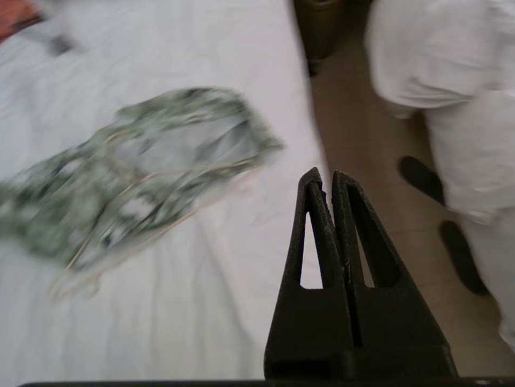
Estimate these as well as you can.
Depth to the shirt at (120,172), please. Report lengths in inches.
24.4 inches
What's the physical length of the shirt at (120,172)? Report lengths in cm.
46.2 centimetres
